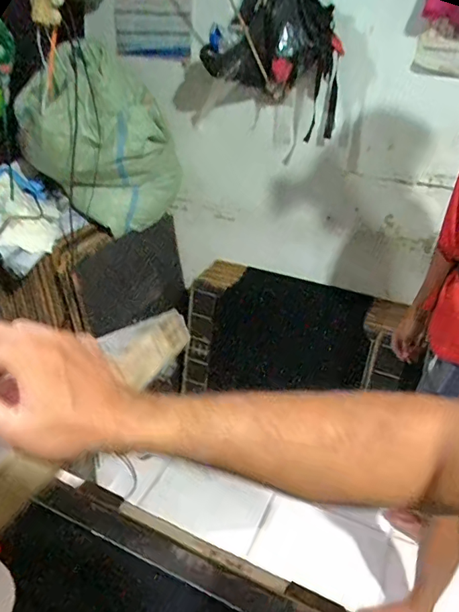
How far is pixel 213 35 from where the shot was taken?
1.399 metres

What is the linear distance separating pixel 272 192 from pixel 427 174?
590 millimetres

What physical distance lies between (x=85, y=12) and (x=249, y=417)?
1.745 metres

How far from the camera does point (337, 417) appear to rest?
0.346 m

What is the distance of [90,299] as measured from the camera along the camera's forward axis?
1622mm

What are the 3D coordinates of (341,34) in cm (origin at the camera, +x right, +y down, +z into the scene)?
(31.2, -75.5, 135.4)

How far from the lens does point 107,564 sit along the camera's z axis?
0.687 m

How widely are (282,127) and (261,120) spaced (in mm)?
79

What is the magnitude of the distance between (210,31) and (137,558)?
1365 millimetres

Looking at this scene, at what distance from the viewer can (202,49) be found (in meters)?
1.494

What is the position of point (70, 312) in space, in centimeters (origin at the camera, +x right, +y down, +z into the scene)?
(-52.1, 2.1, 159.2)

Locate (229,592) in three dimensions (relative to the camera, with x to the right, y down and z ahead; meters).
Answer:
(0.000, 0.387, 0.659)

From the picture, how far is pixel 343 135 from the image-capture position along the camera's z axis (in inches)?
58.71

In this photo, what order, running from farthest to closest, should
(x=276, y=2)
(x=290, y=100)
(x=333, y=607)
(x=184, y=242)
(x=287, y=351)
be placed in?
(x=184, y=242) → (x=287, y=351) → (x=290, y=100) → (x=276, y=2) → (x=333, y=607)

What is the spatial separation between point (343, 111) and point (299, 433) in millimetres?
1304

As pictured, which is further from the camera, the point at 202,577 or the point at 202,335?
the point at 202,335

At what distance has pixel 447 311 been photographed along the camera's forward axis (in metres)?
1.075

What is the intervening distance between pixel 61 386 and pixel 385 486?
23.6cm

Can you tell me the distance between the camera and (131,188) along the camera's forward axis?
1553 millimetres

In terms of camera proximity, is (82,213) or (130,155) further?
(82,213)

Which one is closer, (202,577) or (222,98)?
(202,577)

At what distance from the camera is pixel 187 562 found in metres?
0.691

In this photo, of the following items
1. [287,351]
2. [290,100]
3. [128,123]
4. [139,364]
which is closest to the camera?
[139,364]
